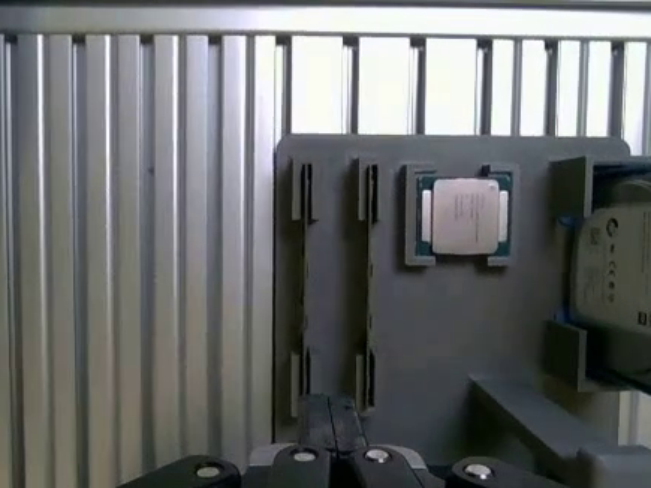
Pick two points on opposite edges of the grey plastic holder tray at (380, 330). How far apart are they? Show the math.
Physical span ≈ 17.1 cm
Edges: (275, 297), (561, 300)
Apparent span = √((561 − 275)² + (300 − 297)²) = 286 px
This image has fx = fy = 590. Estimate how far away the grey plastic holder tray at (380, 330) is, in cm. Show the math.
Depth = focal length × physical span ÷ apparent span = 590 × 17.1 ÷ 286 = 35.3 cm
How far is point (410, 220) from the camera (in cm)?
33.7
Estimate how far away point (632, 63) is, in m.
0.35
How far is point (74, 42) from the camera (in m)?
0.35
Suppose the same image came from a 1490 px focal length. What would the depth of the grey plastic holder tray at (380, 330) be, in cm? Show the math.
Depth = focal length × physical span ÷ apparent span = 1490 × 17.1 ÷ 286 = 89.1 cm
